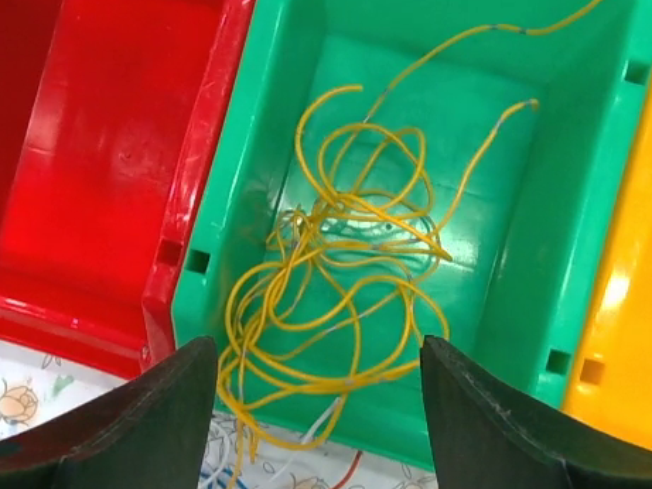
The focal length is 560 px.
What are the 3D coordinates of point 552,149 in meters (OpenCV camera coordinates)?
(0.084, -0.035, 0.208)

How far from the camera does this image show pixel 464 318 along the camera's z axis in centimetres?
23.9

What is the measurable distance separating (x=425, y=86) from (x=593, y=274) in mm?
119

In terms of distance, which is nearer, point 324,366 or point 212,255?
point 212,255

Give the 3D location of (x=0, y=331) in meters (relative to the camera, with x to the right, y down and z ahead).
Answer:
(-0.129, 0.034, 0.216)

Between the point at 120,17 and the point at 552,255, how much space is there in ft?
0.692

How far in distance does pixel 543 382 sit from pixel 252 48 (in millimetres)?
133

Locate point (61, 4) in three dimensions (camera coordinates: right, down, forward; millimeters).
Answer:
(-119, -108, 255)

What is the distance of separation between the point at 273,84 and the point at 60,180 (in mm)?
131

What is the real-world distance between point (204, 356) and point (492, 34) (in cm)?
16.1

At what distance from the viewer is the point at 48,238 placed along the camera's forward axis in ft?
0.823

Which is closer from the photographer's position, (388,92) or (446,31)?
(446,31)

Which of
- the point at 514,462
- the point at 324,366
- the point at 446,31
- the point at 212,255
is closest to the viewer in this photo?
the point at 514,462

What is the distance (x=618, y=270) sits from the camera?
0.529ft

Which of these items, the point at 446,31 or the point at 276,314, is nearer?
the point at 446,31

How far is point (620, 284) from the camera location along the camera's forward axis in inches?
6.33

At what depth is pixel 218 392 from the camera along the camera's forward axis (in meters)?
0.197

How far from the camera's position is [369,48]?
248mm

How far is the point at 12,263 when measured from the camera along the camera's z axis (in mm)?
250

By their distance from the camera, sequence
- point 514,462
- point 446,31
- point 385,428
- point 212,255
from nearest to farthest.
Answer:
1. point 514,462
2. point 212,255
3. point 385,428
4. point 446,31

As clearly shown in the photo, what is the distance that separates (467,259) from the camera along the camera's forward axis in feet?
0.791

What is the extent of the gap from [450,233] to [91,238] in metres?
0.160

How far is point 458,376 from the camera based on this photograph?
0.111m
